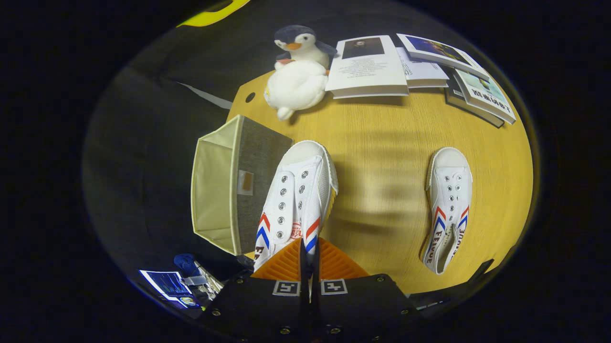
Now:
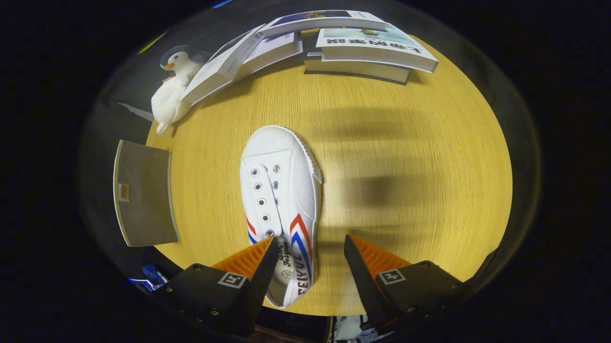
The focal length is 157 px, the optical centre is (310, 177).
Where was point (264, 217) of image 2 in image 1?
[451, 210]
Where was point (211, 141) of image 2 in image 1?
[374, 141]
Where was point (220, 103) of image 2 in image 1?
[373, 106]
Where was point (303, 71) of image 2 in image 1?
[444, 101]
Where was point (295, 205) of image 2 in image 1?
[467, 201]
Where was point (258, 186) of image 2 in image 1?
[450, 189]
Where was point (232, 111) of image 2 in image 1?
[394, 119]
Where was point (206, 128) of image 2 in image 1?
[361, 127]
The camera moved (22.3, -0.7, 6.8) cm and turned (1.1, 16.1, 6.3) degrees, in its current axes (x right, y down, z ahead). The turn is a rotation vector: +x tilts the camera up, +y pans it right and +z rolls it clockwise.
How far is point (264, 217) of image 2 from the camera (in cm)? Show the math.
Same point in image 1: (451, 210)
Lens distortion: too large to triangulate
Estimated depth ≈ 15.5 cm
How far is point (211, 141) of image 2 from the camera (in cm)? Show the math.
Same point in image 1: (374, 141)
Lens distortion: too large to triangulate
Estimated depth ≈ 25.0 cm
